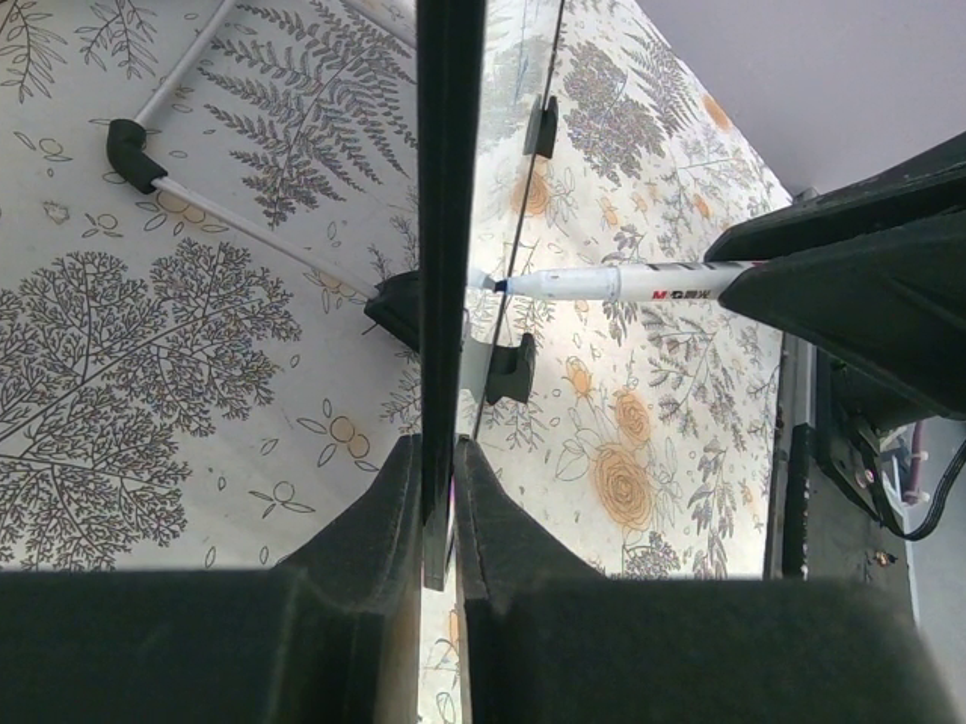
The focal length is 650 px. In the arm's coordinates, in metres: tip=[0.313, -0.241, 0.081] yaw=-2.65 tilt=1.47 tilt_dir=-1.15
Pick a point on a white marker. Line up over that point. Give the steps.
White marker: at (637, 282)
Where the gripper would land: (307, 533)
Error right in the image ~ 0.036 m
Error up in the image ~ 0.043 m
Image right, in the arm's axes = (cos(yaw), sin(yaw)) = (cos(-2.65), sin(-2.65)) = (-0.882, -0.472)
Image up, in the arm's axes = (-sin(yaw), cos(yaw)) = (0.472, -0.882)
Move = error right * image right + error up * image up = 0.036 * (-0.882, -0.472) + 0.043 * (0.472, -0.882) = (-0.011, -0.055) m
Target = tip + move = (0.313, -0.241) + (-0.011, -0.055) = (0.302, -0.296) m
Distance to move = sqrt((-0.011)**2 + (-0.055)**2) = 0.056 m
Lined up before moving (within 0.02 m)? 0.056 >= 0.02, so no
